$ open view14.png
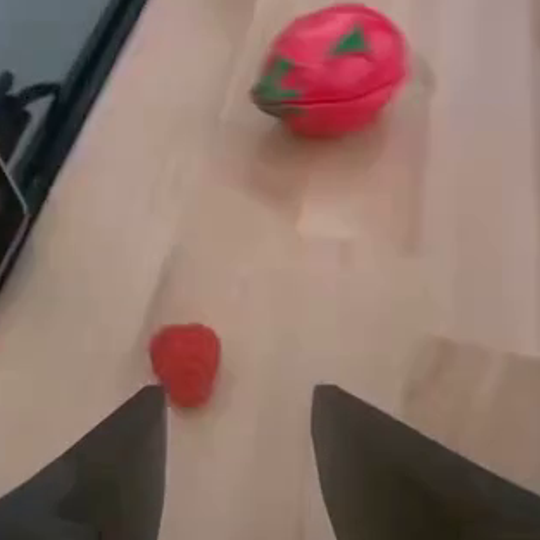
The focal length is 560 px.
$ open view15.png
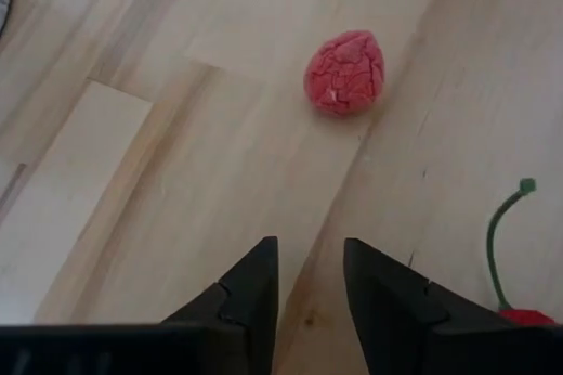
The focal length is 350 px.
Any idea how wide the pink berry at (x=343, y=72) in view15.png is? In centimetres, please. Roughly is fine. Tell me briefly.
roughly 3 cm
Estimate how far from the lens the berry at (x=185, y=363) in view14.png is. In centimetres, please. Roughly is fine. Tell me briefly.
Somewhere near 18 cm.
